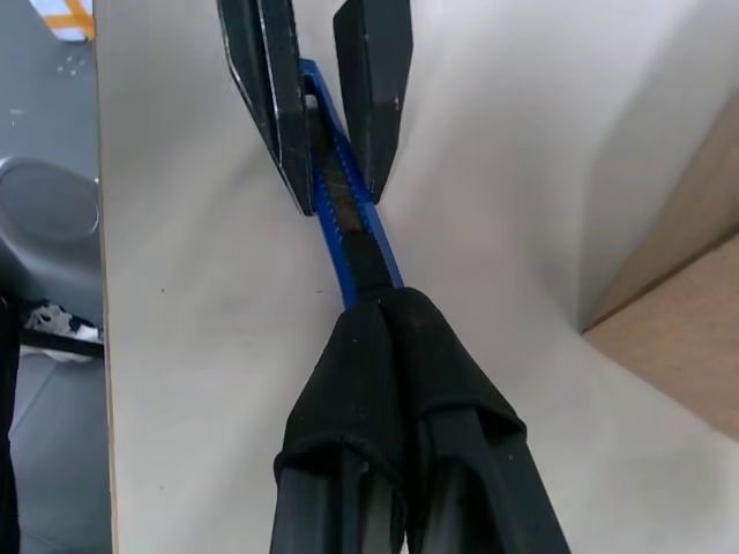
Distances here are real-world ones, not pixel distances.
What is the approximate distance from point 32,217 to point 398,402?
0.389 m

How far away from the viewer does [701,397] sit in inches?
4.24

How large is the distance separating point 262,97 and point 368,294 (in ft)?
0.185

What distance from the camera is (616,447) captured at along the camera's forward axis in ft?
0.367

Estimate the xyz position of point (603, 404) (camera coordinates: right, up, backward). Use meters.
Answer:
(0.062, -0.032, -0.115)

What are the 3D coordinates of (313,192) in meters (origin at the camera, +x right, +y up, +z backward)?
(-0.013, 0.024, -0.126)

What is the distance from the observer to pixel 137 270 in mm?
135

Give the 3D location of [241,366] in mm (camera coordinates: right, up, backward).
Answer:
(-32, -24, -123)

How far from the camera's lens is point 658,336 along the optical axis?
0.101 m

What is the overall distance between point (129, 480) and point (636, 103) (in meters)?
0.201

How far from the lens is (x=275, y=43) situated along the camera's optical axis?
0.350 feet

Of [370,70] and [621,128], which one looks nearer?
[370,70]

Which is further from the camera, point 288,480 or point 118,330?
point 118,330

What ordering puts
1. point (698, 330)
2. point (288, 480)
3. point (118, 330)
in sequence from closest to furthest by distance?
point (288, 480)
point (698, 330)
point (118, 330)

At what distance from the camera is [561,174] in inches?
5.80

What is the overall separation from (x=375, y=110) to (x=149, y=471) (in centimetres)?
10.4

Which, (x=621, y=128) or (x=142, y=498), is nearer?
(x=142, y=498)

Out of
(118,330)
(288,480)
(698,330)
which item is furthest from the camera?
(118,330)

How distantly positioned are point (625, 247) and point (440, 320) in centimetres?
8.9

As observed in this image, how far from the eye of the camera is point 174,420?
11.6cm

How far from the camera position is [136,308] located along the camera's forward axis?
0.130 metres

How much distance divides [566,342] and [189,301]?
10.6cm

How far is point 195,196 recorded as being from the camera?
0.485ft
